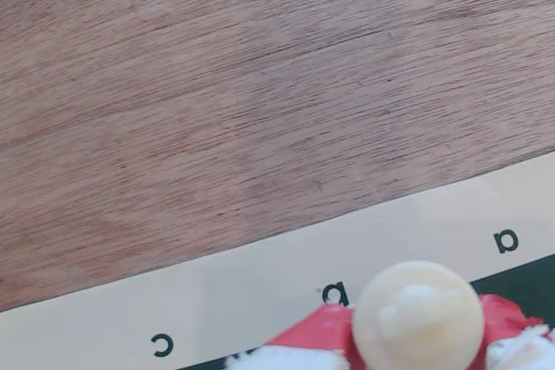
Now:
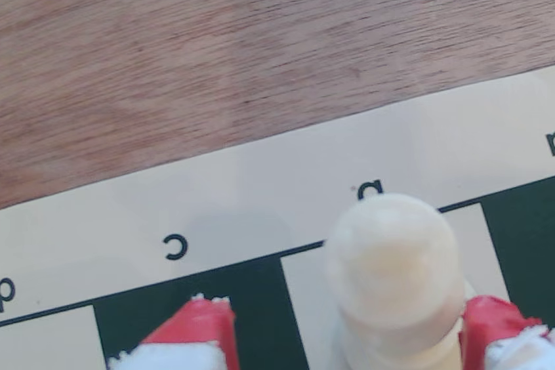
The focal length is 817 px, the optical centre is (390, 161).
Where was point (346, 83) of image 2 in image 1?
[310, 194]
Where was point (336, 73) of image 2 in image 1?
[300, 185]
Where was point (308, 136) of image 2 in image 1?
[276, 244]
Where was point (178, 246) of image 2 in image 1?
[164, 344]
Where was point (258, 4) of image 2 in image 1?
[228, 123]
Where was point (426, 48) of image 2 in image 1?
[382, 158]
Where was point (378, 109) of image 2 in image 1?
[339, 217]
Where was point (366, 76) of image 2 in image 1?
[327, 187]
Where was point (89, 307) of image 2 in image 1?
out of view
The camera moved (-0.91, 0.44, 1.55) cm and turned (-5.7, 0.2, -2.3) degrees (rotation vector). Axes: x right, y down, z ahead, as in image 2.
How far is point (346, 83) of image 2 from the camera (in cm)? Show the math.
Same point in image 1: (310, 194)
Lens distortion: small
Corrected for the turn = (310, 194) rotated by (5.7, -0.2, 2.3) degrees = (307, 109)
Shift in x = 307 - 346 = -39 px
Pixels from centre = 307 - 390 = -83 px
Depth = (focal length * move right - pixels from centre * move ahead) / shift = (817 * (-0.91) - (-83) * 1.55) / (-39) = (-743.47 - (-128.65)) / (-39) = -614.82 / (-39) = 15.8 cm
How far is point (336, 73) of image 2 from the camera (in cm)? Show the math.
Same point in image 1: (300, 185)
Lens distortion: small
Corrected for the turn = (300, 185) rotated by (5.7, -0.2, 2.3) degrees = (298, 100)
Shift in x = 298 - 336 = -38 px
Pixels from centre = 298 - 390 = -92 px
Depth = (focal length * move right - pixels from centre * move ahead) / shift = (817 * (-0.91) - (-92) * 1.55) / (-38) = (-743.47 - (-142.6)) / (-38) = -600.87 / (-38) = 15.8 cm
